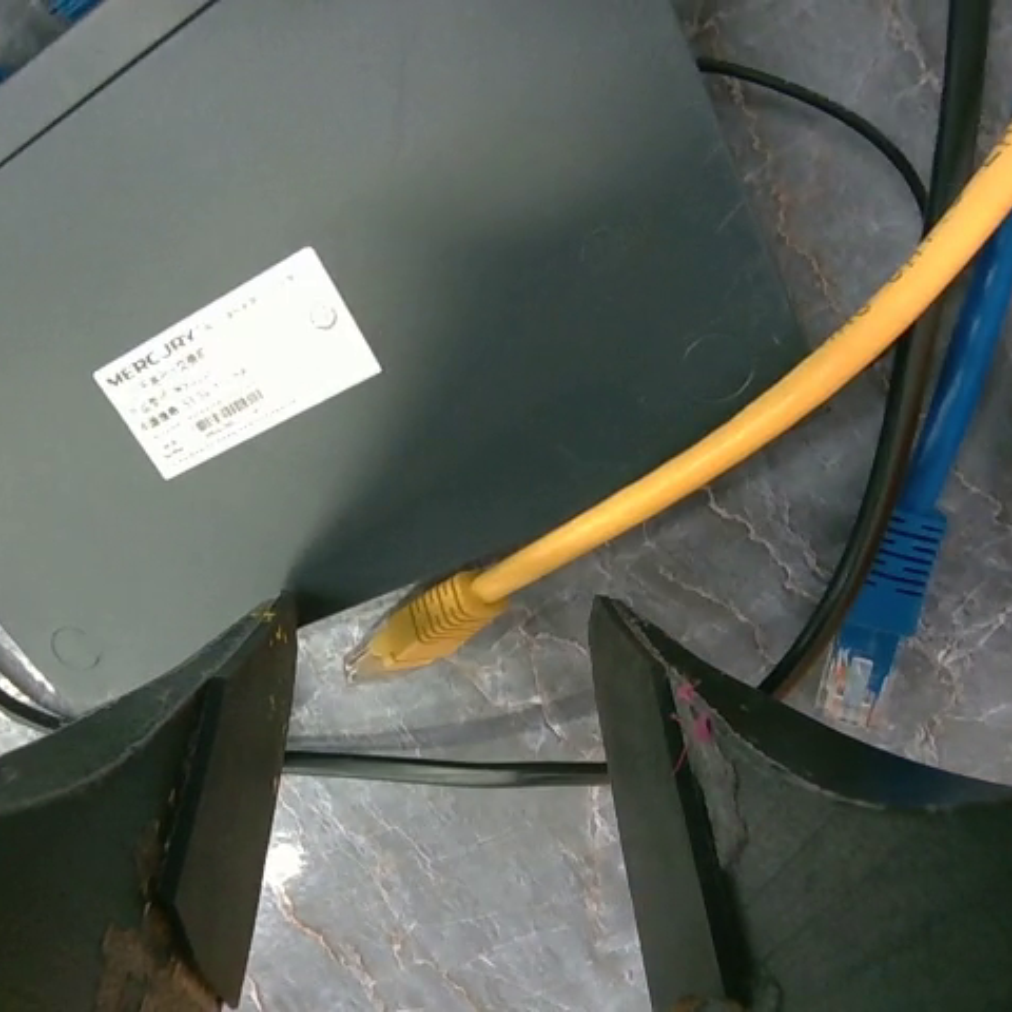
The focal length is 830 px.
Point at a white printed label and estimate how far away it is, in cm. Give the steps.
Pixel: (237, 359)
Endpoints: (201, 309), (270, 427)
Size in the image = √((270 − 201)² + (427 − 309)²) = 137 px
True size ≈ 2.1 cm
Depth = focal length × true size / size in the image = 830 × 2.1 / 137 = 12.7 cm
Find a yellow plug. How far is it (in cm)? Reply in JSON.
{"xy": [426, 623], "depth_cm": 15.0}
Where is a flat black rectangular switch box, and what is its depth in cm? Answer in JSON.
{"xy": [353, 190], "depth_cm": 11.9}
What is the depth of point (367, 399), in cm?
13.0
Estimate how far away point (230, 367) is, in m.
0.132
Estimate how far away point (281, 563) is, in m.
0.145
